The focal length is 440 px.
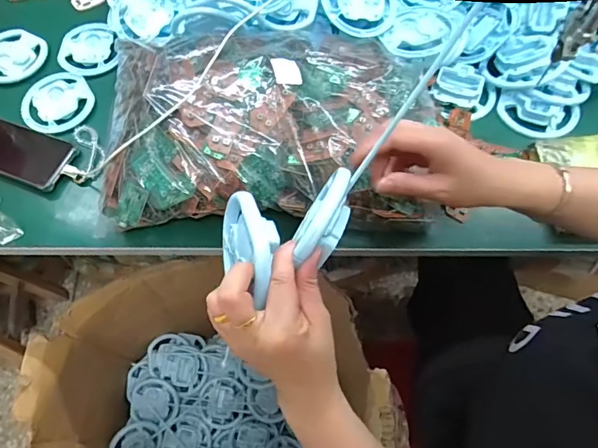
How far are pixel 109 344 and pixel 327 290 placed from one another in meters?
0.425

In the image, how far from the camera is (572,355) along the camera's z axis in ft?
1.034

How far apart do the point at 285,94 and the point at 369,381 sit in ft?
1.395

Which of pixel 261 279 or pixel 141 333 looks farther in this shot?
pixel 141 333

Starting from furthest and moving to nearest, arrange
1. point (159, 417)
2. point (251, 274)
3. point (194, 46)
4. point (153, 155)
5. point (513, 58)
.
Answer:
point (159, 417) → point (513, 58) → point (194, 46) → point (153, 155) → point (251, 274)

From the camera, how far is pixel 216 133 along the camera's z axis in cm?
49.4

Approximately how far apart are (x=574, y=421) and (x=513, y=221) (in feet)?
1.000

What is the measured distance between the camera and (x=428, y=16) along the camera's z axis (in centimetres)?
62.3

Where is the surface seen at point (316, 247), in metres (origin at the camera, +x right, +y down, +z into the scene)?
(0.012, 0.017, 0.330)

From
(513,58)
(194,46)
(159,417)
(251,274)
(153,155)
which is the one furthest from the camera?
(159,417)

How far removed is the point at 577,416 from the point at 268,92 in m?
0.403

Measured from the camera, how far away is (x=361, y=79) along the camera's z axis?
1.813 feet

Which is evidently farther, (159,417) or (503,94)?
(159,417)

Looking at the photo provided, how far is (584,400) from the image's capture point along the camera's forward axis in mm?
278

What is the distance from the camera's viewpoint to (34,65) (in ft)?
2.180

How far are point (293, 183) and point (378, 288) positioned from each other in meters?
0.892

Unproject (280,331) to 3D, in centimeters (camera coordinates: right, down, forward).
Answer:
(-1.3, 7.2, 30.0)

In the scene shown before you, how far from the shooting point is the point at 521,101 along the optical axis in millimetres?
627

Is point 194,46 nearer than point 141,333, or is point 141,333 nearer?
point 194,46

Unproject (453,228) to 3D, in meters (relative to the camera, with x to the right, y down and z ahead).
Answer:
(0.188, 0.006, 0.563)

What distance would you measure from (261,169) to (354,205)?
0.116m

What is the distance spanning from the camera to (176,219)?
53.2 cm

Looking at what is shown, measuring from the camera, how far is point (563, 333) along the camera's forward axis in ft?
1.111
